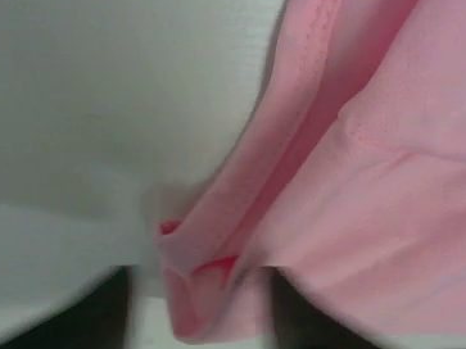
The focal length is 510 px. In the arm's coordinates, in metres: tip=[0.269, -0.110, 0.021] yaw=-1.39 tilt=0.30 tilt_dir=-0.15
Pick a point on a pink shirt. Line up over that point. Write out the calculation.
Pink shirt: pixel (200, 290)
Where the gripper would land: (185, 237)
Offset right in the picture ~ 0.005 m
Offset up in the picture ~ -0.022 m
Picture right, in the arm's axes = (cos(yaw), sin(yaw)) = (cos(-1.39), sin(-1.39)) = (0.180, -0.984)
Picture up, in the arm's axes = (-sin(yaw), cos(yaw)) = (0.984, 0.180)
Move = offset right * picture right + offset up * picture up = 0.005 * (0.180, -0.984) + (-0.022) * (0.984, 0.180) = (-0.021, -0.009) m
Target = tip + move = (0.269, -0.110) + (-0.021, -0.009) = (0.248, -0.119) m
Distance to move = sqrt((-0.021)**2 + (-0.009)**2) = 0.023 m
Lined up before moving (within 0.02 m)? 0.023 >= 0.02, so no
